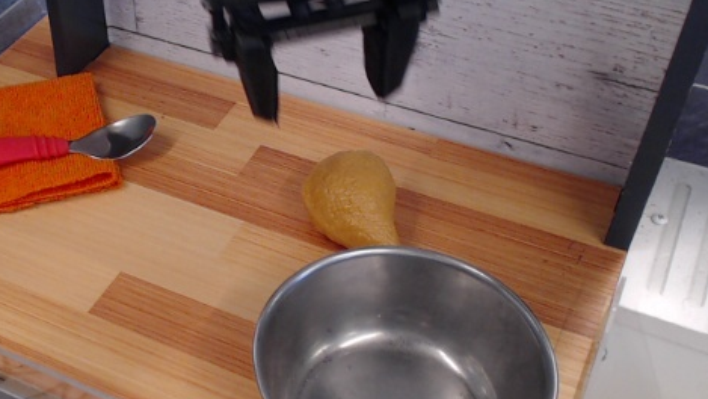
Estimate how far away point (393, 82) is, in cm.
42.1
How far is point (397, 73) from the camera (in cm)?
41.7
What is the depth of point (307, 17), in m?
0.40
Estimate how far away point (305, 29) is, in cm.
39.7
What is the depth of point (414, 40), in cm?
40.3
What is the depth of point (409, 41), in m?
0.40
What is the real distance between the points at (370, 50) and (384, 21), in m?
0.04
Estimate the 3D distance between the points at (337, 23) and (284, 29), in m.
0.02
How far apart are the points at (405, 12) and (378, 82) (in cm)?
4.7
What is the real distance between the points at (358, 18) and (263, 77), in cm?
4.9
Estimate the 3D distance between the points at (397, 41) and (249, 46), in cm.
6.7
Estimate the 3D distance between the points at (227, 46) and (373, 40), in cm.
7.4
